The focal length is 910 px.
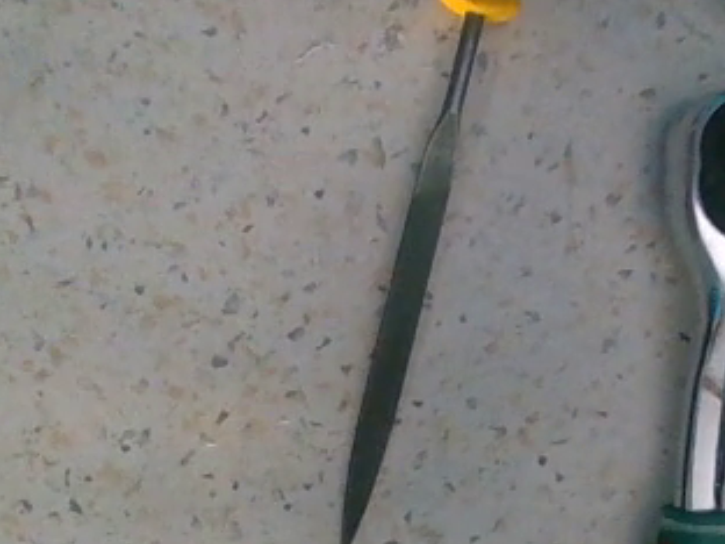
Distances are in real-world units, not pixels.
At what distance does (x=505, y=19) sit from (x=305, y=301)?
0.232 ft

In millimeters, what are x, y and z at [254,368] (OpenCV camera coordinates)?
(-21, 20, 188)

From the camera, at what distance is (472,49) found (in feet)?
0.602

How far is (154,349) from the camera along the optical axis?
18.7 centimetres

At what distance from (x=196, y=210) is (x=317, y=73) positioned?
0.119 feet

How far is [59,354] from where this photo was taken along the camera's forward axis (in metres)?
0.187

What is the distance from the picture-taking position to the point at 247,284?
0.187 metres

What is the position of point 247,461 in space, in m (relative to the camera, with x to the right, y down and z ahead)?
(-0.023, 0.039, 0.188)

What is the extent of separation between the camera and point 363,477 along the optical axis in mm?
188

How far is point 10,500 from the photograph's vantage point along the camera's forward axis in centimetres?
18.8

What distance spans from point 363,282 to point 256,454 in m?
0.041

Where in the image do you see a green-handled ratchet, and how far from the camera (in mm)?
(707, 512), 181 mm

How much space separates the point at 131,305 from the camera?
0.187 m

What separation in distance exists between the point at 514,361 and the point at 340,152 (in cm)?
5.6

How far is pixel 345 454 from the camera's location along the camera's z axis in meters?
0.189

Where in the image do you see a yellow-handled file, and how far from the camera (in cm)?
[417, 277], 18.6 cm
